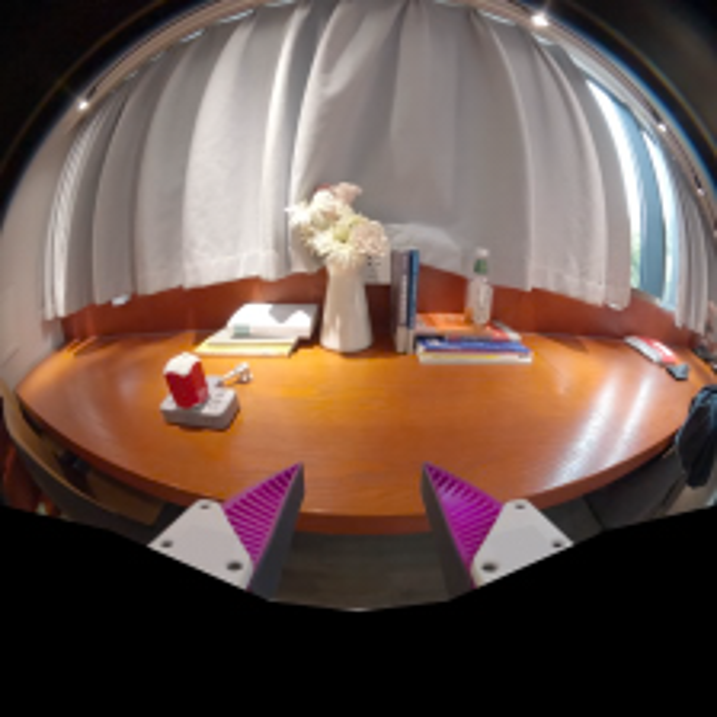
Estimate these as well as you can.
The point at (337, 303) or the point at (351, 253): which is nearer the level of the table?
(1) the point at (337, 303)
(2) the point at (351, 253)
(1) the point at (337, 303)
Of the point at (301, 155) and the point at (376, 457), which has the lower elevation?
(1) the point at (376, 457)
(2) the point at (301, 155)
(1) the point at (376, 457)
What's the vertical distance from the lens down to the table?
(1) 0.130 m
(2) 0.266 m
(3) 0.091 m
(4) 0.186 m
(2) 0.266 m
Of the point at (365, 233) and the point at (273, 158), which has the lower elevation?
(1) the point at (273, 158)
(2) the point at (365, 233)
(2) the point at (365, 233)
